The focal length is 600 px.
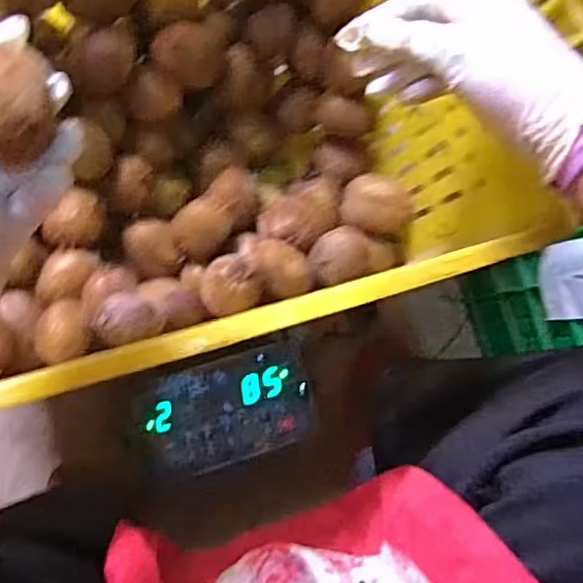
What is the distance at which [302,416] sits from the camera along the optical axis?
0.665 meters

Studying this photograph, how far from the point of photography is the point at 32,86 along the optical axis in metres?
0.230

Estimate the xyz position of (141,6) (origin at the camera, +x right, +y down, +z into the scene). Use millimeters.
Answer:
(-134, -252, 509)

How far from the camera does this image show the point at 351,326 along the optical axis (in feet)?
2.575

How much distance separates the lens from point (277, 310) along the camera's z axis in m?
0.395

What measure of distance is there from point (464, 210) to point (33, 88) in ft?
1.274

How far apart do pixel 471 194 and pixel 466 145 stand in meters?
0.042

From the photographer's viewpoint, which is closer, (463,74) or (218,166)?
(463,74)

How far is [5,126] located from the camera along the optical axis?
22.8cm

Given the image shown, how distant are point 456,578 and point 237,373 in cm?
30.1

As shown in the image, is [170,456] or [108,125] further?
[170,456]

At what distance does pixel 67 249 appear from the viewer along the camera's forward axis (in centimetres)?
50.6

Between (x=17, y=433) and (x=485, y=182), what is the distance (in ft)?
1.791

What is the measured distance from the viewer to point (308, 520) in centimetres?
59.1

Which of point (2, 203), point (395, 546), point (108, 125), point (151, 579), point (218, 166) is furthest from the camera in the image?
point (218, 166)

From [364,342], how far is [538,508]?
0.423 m

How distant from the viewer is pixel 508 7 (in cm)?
35.4

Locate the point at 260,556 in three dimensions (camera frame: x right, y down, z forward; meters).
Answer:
(-0.030, 0.226, 0.529)

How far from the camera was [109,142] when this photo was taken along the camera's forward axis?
50.5 cm

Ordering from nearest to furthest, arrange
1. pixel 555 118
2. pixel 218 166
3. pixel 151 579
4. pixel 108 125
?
pixel 555 118, pixel 151 579, pixel 108 125, pixel 218 166

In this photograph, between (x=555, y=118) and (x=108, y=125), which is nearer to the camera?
(x=555, y=118)

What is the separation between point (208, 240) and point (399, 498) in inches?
10.21

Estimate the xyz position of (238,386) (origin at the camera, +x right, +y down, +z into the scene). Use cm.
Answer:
(-5.9, 9.9, 63.8)
